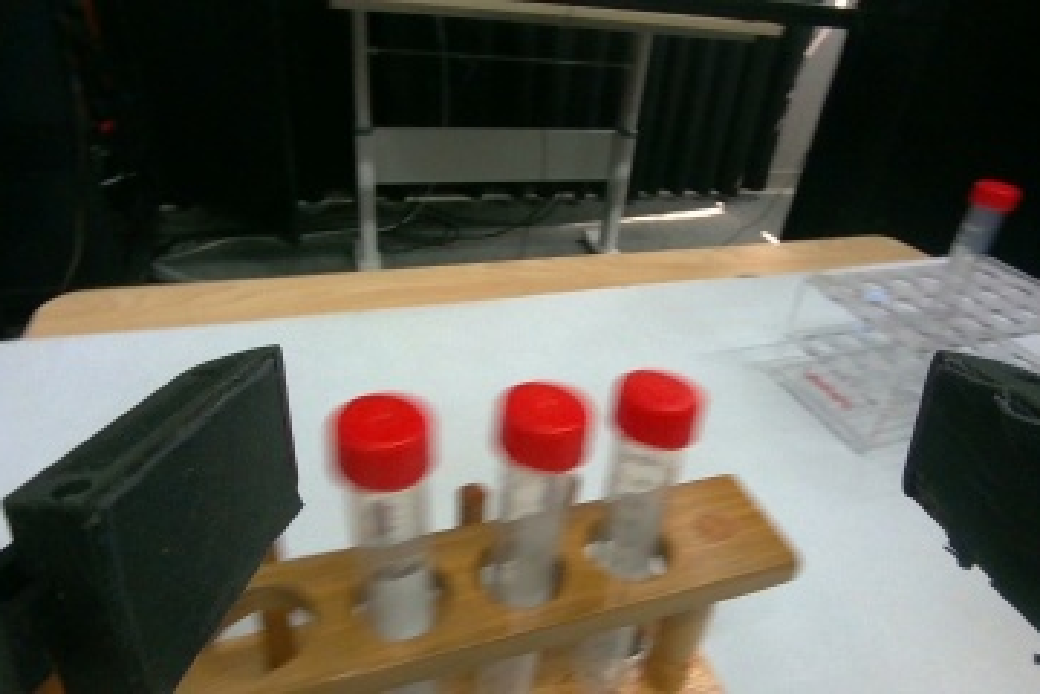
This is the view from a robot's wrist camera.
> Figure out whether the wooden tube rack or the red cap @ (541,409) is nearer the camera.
the red cap
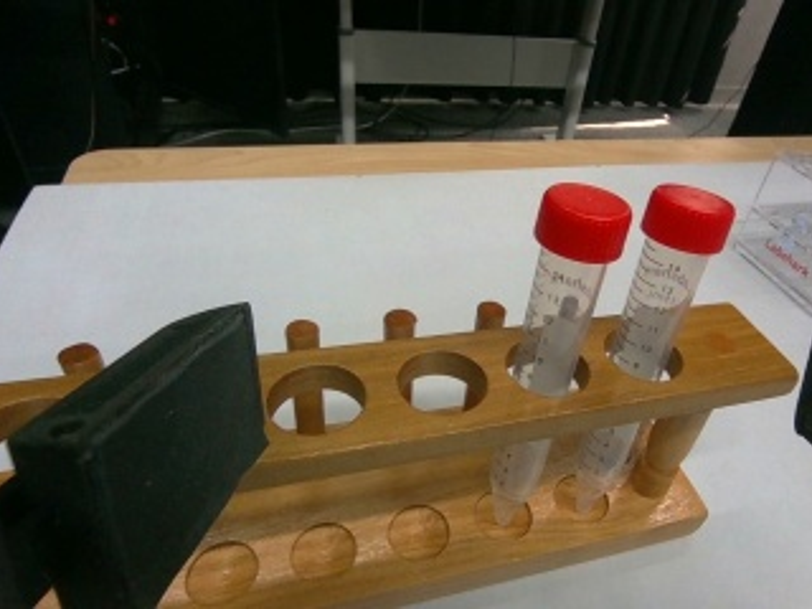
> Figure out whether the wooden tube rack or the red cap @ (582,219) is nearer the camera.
the red cap
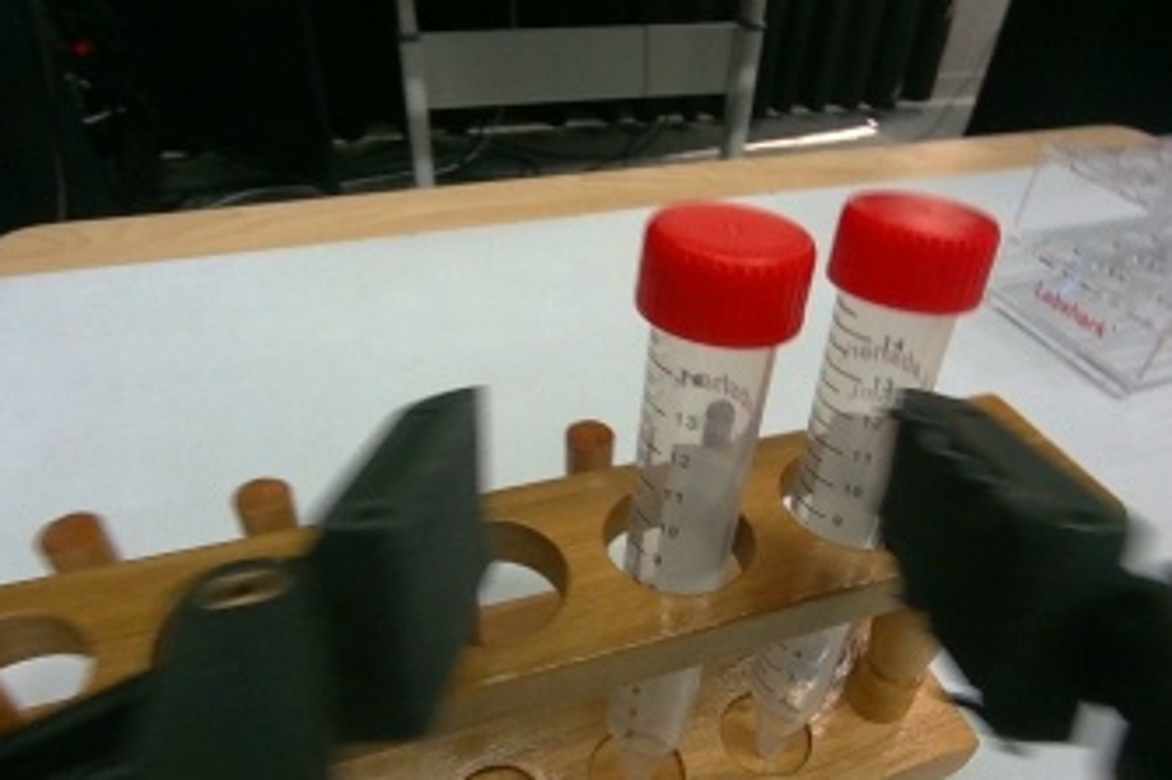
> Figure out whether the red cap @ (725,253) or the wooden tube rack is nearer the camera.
the red cap
